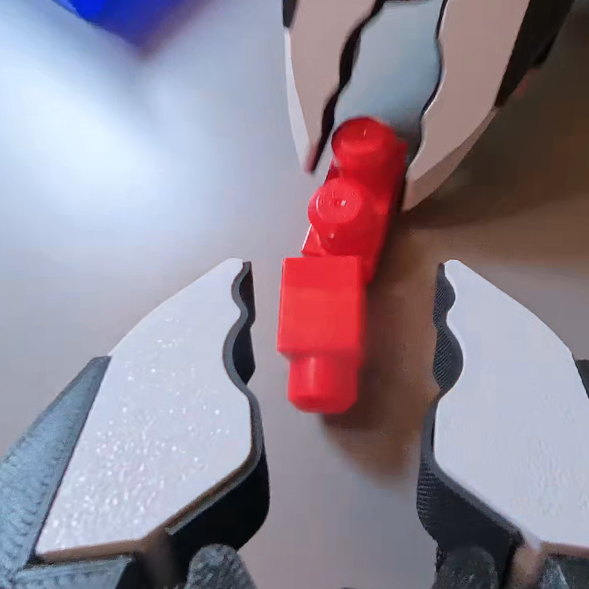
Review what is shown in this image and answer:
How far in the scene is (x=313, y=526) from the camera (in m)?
0.190

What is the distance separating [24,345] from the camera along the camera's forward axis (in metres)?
0.244

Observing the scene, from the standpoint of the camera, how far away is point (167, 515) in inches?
2.63

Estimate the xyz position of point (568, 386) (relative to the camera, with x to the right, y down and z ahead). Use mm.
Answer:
(49, 16, 81)

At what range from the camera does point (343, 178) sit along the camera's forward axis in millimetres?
198

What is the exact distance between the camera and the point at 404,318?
0.690 feet

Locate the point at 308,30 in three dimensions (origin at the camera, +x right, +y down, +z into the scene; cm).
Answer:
(0.7, -9.7, 18.1)

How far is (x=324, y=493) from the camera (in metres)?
0.194

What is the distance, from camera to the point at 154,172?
0.864ft

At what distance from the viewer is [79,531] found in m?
0.066

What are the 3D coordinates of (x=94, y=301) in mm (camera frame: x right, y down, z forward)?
(-92, 3, 245)

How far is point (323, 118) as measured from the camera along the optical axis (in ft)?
0.647
